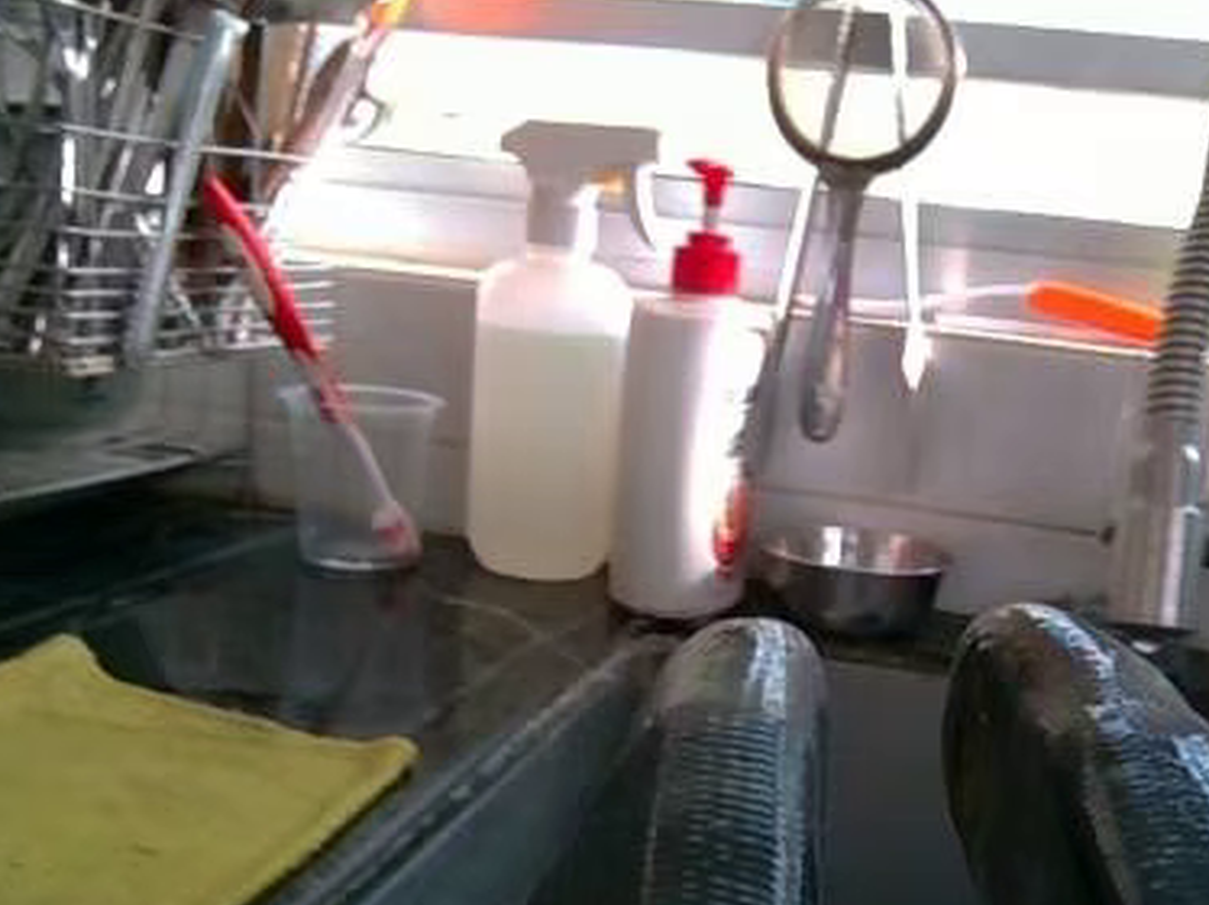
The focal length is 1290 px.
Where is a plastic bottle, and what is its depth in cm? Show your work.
Pixel: (551, 305)
Endpoints: (523, 578), (580, 122)
Apparent size = sqrt((580 - 523)**2 + (578 - 122)**2) = 460 px
True size ~ 20.3 cm
Distance from the camera = focal length * true size / apparent size = 1290 * 20.3 / 460 = 56.9 cm
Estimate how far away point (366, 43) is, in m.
0.566
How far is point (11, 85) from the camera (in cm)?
46.2
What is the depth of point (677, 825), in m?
0.068
